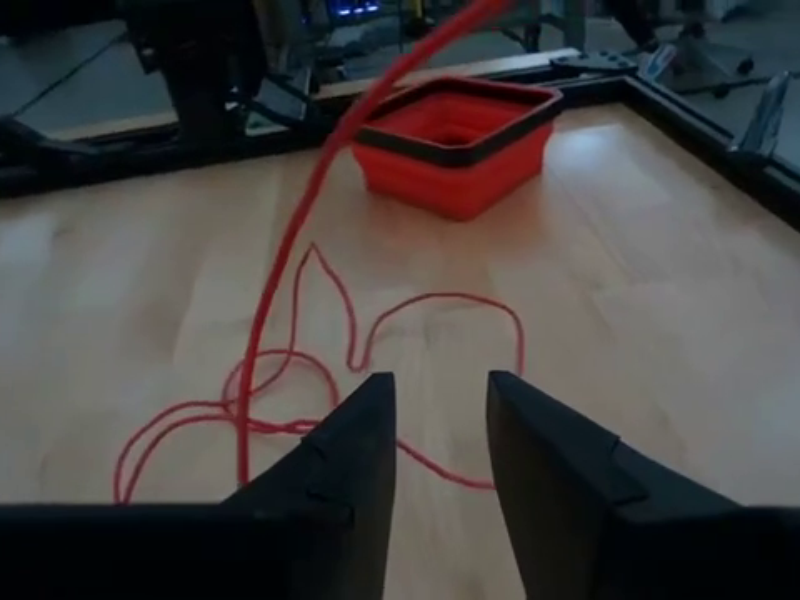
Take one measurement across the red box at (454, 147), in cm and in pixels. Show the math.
True size ≈ 12.8 cm
Edge pixels: (357, 133), (542, 160)
Size in pixels = √((542 - 357)² + (160 - 133)²) = 187 px
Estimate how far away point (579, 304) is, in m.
0.272
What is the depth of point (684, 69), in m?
2.688
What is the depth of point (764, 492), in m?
0.183
